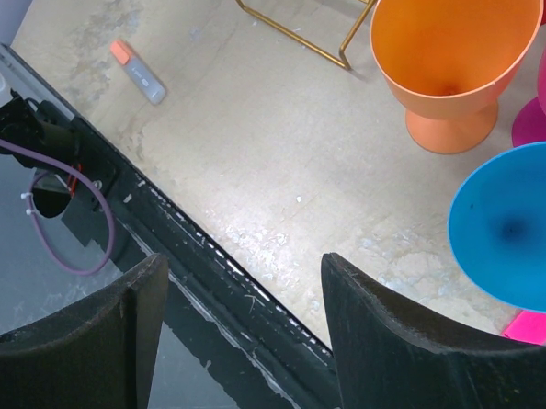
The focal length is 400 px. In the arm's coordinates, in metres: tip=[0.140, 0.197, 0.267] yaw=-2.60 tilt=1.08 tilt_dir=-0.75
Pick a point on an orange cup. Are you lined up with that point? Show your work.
Orange cup: pixel (450, 37)
Where the gripper would land if lowered straight down: (373, 262)
Gap right in the picture ~ 0.075 m
Gap up in the picture ~ 0.151 m
Picture right, in the arm's axes = (cos(yaw), sin(yaw)) = (cos(-2.60), sin(-2.60)) = (-0.857, -0.516)
Picture up, in the arm's axes = (-sin(yaw), cos(yaw)) = (0.516, -0.857)
Move = gap right * picture right + gap up * picture up = 0.075 * (-0.857, -0.516) + 0.151 * (0.516, -0.857) = (0.014, -0.168) m
Goal = tip + move = (0.140, 0.197) + (0.014, -0.168) = (0.154, 0.029) m
Distance to move = sqrt(0.014**2 + (-0.168)**2) = 0.169 m
Lined up (within 0.02 m)? 0.169 >= 0.02, so no
